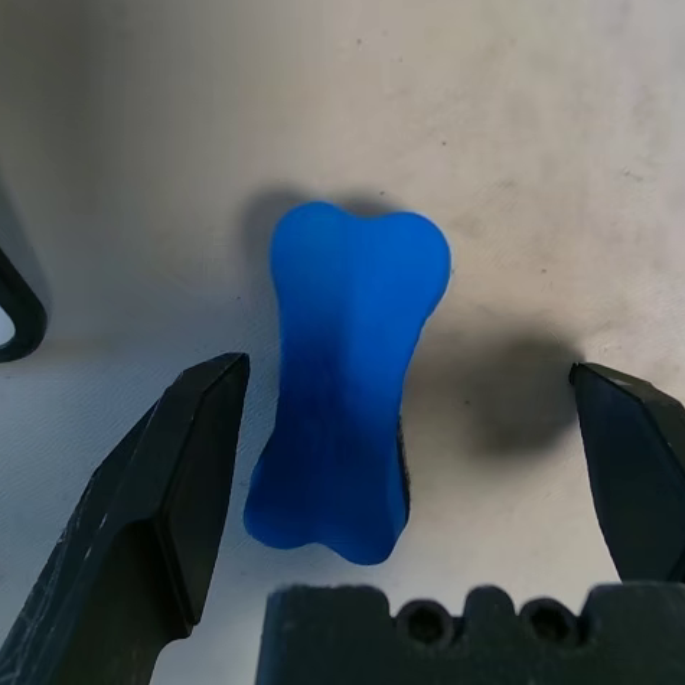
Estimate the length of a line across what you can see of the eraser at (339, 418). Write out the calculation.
Real span ≈ 7.8 cm
Endpoints: (324, 545), (365, 216)
Span in pixels = sqrt((365 - 324)^2 + (545 - 216)^2) = 332 px
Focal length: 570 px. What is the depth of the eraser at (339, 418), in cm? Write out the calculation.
Depth = focal length * real span / span in pixels = 570 * 7.8 / 332 = 13.4 cm
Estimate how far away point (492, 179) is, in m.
0.138
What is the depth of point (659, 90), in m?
0.133
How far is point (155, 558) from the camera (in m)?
0.079
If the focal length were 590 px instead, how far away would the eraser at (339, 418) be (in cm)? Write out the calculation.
Depth = focal length * real span / span in pixels = 590 * 7.8 / 332 = 13.9 cm
